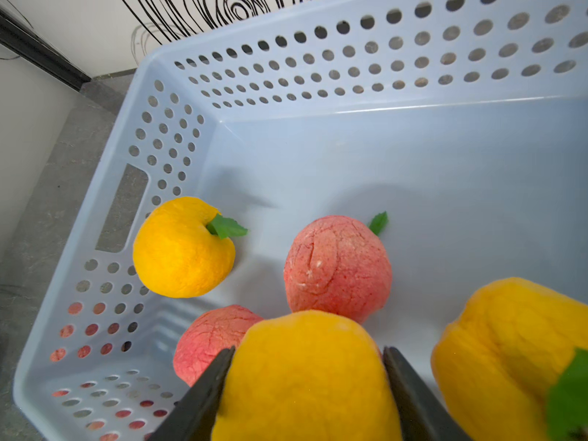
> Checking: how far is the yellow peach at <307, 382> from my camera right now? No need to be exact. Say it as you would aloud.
Three inches
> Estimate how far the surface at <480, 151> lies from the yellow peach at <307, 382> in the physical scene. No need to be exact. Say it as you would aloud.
Seven inches
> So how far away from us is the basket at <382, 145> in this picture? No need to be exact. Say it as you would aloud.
Seven inches
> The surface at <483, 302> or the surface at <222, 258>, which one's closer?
The surface at <483, 302>
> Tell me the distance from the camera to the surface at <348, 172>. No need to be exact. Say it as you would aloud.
Eight inches
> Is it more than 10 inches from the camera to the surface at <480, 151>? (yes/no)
No
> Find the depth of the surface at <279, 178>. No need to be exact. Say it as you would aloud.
Nine inches
